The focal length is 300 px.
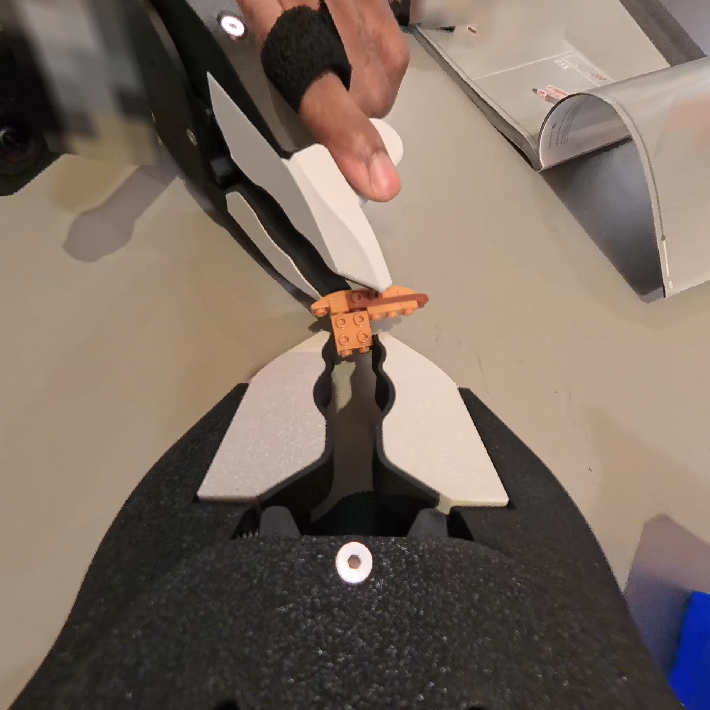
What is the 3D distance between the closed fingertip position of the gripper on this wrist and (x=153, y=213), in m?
0.16

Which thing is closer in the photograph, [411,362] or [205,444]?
[205,444]

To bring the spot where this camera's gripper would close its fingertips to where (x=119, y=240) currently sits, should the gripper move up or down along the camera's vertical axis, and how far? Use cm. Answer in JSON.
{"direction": "up", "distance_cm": 6.2}

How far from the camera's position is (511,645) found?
4.2 centimetres

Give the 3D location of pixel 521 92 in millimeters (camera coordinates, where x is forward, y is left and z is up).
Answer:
(245, -137, 216)

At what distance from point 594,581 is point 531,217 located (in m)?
0.23

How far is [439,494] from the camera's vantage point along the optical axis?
0.07 meters

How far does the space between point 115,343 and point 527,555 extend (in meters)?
0.20

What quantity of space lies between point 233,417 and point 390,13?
0.575 ft

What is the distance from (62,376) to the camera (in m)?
0.15

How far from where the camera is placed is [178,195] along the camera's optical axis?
0.647ft

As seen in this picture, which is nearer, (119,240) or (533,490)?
(533,490)

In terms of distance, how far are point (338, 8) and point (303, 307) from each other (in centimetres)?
12.4

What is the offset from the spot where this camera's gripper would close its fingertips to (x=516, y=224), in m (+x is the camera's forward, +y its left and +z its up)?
(0.063, -0.113, 0.082)

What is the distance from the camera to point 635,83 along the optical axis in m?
0.18

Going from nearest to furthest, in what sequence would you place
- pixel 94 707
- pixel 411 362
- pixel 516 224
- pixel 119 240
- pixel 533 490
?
pixel 94 707, pixel 533 490, pixel 411 362, pixel 119 240, pixel 516 224

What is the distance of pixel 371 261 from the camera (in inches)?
4.46

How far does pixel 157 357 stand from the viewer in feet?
0.53

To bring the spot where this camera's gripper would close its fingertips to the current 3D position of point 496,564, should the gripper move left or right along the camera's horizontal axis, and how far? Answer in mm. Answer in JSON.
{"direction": "right", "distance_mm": 24}

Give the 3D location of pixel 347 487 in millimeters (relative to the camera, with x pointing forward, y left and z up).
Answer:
(146, 4, -65)

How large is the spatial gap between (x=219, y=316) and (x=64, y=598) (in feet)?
0.46

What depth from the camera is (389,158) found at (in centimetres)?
11.2

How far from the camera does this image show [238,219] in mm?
159

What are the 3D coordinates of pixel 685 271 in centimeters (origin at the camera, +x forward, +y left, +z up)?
(18.0, -20.0, 5.0)

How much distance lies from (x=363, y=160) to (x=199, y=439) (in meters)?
0.10

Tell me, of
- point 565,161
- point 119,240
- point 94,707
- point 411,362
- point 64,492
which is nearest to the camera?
point 94,707

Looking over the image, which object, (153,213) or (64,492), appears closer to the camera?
(64,492)
